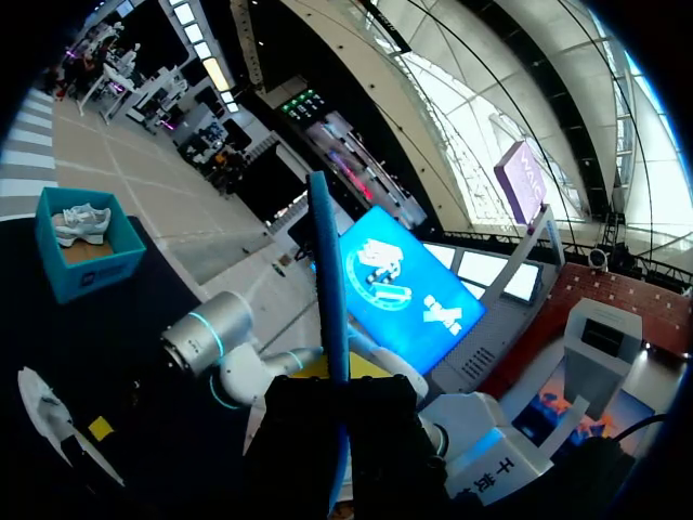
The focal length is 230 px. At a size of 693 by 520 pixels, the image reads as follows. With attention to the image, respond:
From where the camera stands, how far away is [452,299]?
4.296ft

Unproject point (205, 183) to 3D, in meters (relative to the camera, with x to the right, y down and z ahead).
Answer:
(-3.853, -2.262, 5.210)

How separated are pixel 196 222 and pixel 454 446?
4340mm

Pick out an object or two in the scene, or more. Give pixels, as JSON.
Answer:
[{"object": "insole", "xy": [330, 294]}]

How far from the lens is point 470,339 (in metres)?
2.488

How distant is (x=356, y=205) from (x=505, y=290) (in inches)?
211.96

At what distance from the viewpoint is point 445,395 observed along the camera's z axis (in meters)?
0.484

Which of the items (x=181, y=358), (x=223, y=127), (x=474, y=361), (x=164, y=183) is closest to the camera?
(x=181, y=358)

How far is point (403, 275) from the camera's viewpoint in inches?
56.00

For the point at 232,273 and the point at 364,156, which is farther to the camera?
the point at 364,156

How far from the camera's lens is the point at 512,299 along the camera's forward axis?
7.657 feet

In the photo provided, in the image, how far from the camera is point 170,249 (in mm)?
2221

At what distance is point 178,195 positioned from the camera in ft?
10.784

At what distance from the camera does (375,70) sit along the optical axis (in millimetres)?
4378

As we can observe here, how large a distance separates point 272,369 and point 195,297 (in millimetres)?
743

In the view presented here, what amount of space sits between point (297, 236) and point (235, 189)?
2688 mm

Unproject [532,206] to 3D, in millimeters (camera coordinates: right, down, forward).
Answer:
(1801, -566, 1597)

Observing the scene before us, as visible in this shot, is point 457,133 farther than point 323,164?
No
